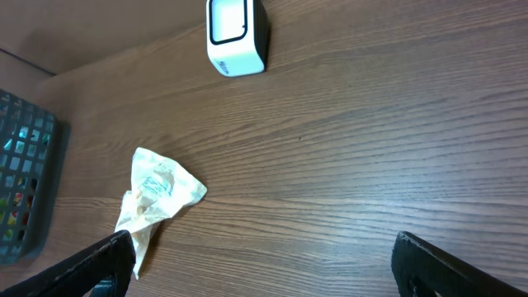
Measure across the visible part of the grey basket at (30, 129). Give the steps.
True size: about 33.0 cm
Opposite edges: (30, 104), (30, 256)
Size in pixels = 256 - 104 = 152 px
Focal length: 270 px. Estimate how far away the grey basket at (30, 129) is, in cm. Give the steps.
Distance = focal length * true size / size in pixels = 270 * 33.0 / 152 = 58.6 cm
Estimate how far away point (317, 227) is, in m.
0.340
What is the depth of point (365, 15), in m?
0.401
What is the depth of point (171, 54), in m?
0.591
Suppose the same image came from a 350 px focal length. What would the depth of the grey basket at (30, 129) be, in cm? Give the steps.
Distance = focal length * true size / size in pixels = 350 * 33.0 / 152 = 76.0 cm
